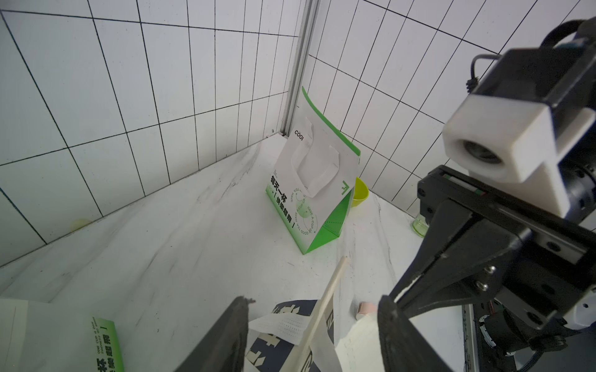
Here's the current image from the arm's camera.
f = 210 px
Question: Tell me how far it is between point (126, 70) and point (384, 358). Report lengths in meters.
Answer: Approx. 0.462 meters

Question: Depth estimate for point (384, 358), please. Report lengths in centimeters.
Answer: Approx. 8.5 centimeters

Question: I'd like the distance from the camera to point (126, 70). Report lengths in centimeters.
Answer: Approx. 32.7 centimeters

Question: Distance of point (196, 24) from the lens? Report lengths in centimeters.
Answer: Approx. 37.8 centimeters

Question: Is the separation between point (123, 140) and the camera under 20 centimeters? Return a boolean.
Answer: False

